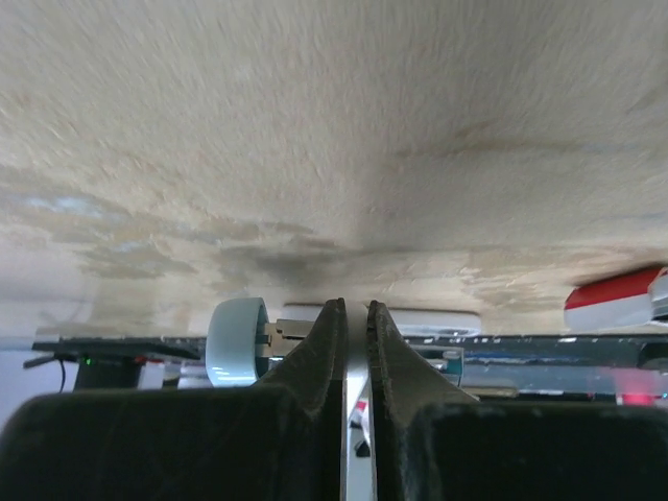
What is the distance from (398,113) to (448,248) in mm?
71

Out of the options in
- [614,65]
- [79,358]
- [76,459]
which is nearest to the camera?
[76,459]

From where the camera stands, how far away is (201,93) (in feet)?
0.250

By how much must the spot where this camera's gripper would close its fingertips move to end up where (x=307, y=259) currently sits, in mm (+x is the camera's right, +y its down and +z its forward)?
(-17, -25, 12)

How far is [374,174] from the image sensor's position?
97mm

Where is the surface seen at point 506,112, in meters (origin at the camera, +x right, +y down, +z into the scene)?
(0.028, -0.023, 0.073)

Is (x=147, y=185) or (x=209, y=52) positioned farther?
(x=147, y=185)

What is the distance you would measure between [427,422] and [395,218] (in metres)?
0.090

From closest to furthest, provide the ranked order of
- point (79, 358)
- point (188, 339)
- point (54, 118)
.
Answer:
1. point (54, 118)
2. point (188, 339)
3. point (79, 358)

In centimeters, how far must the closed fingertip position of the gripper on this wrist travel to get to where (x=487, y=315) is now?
11.2

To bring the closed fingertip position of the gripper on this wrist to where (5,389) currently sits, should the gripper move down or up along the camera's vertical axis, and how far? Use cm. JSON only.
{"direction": "down", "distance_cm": 17.7}

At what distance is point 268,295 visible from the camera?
8.80 inches

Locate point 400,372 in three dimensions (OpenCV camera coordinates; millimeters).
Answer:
(13, 24, 87)

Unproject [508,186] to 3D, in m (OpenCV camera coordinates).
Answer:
(0.038, -0.014, 0.097)

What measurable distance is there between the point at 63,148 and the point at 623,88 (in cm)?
10.5

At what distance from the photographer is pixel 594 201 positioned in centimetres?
10.1

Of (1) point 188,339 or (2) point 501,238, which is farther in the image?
(1) point 188,339

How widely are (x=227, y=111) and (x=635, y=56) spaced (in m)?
0.063

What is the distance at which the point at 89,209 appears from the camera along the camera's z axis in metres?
0.130

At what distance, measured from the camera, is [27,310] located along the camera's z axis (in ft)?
1.067

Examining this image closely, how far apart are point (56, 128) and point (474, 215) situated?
93 mm

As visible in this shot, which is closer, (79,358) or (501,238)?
(501,238)

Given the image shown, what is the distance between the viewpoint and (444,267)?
0.157 meters

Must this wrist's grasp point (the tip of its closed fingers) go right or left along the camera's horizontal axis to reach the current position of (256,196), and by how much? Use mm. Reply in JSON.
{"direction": "left", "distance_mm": 27}

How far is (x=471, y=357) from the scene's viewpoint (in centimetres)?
35.3

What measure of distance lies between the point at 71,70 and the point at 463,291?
15.6cm

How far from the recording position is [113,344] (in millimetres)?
472
